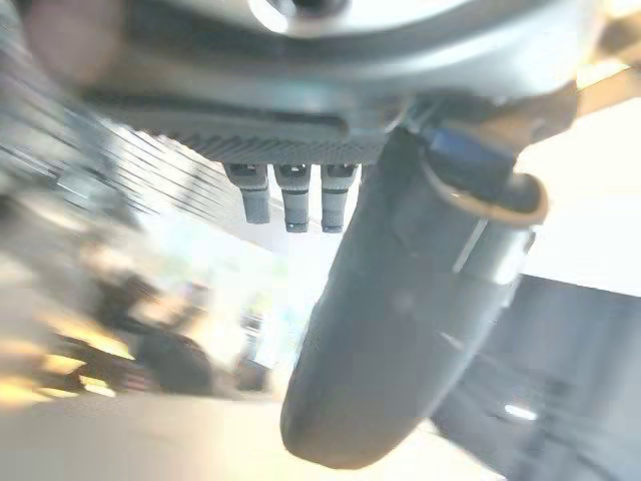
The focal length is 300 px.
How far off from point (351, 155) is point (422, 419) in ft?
0.21

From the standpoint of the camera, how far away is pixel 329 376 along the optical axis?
0.225ft

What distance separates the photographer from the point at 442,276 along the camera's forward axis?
0.06 m

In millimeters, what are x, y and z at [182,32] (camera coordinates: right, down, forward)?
(-20, -29, 40)

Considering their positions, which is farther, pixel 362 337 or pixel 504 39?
pixel 362 337

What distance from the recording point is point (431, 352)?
61 millimetres

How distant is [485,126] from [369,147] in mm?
24

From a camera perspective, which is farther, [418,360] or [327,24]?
[418,360]

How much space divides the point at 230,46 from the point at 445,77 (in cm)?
3.0

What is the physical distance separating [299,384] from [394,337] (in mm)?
30

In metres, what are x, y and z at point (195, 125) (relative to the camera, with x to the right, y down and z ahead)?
(-0.026, -0.023, 0.056)

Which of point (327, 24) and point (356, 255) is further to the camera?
point (356, 255)

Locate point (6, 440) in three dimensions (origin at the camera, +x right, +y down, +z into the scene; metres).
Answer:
(-0.222, 0.126, 0.200)

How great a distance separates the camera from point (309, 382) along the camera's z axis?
0.239 ft

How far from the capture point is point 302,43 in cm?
4.1

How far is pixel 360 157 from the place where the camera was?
7.5 centimetres

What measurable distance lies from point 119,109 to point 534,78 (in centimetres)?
6.6

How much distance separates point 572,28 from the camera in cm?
3.8

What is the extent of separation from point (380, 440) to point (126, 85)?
8.5 centimetres

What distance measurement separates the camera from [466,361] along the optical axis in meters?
0.06

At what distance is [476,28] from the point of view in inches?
1.46
